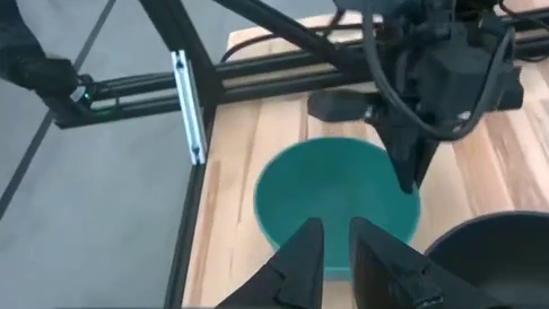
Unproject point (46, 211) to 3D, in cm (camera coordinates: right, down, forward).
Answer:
(-103.5, 25.9, 172.4)

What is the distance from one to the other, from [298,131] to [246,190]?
0.356ft

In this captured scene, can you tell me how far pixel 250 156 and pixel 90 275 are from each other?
1.262 metres

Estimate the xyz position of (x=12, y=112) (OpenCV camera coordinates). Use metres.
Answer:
(-1.554, -0.247, 2.284)

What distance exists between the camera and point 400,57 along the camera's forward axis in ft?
0.950

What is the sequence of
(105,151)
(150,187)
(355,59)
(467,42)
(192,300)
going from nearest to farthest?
(467,42) → (192,300) → (355,59) → (150,187) → (105,151)

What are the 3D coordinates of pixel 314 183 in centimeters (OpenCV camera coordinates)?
(4.4, 3.2, 39.5)

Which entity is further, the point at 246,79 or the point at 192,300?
the point at 246,79

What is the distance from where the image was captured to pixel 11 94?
241.0 centimetres

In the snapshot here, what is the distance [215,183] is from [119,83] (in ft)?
0.948

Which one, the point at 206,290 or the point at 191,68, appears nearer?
the point at 206,290

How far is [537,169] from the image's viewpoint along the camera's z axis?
1.251 ft

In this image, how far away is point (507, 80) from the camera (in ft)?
0.801

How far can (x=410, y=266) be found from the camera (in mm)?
70

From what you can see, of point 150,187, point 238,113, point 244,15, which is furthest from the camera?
point 150,187

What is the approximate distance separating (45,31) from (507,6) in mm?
3123

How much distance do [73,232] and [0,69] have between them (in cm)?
128.1

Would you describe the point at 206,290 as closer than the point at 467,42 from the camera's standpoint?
No

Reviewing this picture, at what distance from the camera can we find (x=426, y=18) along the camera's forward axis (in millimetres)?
265

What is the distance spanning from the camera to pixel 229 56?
0.620m

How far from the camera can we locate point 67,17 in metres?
2.858

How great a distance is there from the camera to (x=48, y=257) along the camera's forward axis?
5.126 ft

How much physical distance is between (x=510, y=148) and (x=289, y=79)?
1.001ft
